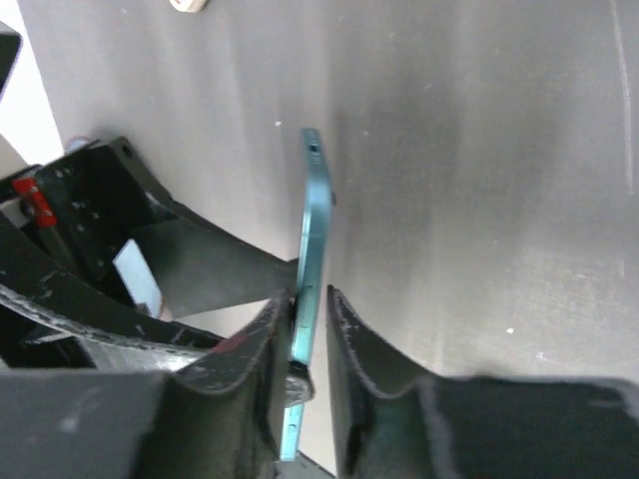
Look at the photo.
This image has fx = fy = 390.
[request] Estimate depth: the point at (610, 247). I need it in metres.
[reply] 0.15
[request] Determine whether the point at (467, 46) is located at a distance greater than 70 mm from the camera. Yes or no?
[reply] Yes.
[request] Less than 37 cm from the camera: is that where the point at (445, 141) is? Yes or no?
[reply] Yes.
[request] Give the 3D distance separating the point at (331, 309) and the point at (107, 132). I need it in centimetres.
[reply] 38
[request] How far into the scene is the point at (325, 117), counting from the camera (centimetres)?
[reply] 21
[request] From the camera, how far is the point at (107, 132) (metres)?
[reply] 0.40
